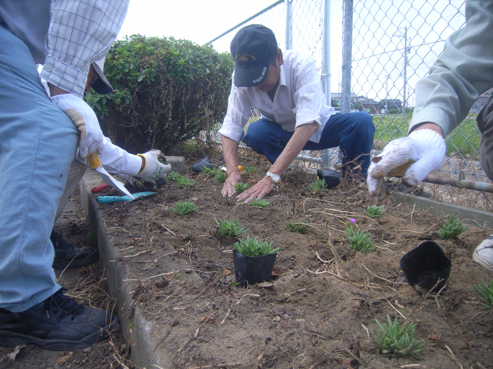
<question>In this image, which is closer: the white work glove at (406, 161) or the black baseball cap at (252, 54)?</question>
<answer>The white work glove.</answer>
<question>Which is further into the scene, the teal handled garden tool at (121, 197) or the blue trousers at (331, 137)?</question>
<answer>The blue trousers.</answer>
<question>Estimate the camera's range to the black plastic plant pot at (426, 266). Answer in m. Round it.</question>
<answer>Approximately 0.80m.</answer>
